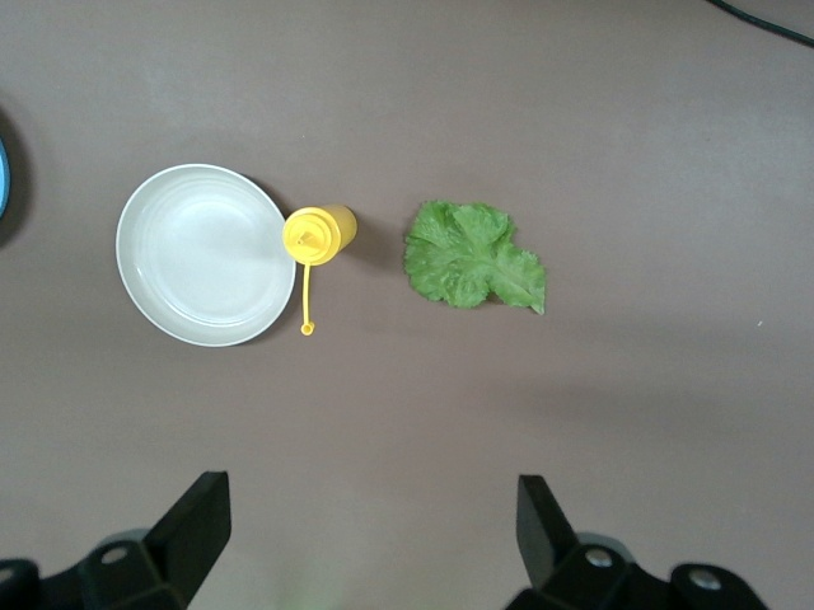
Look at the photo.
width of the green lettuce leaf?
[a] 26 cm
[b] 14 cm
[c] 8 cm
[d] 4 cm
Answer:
b
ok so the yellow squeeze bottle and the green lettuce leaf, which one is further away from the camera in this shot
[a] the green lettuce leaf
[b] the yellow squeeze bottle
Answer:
a
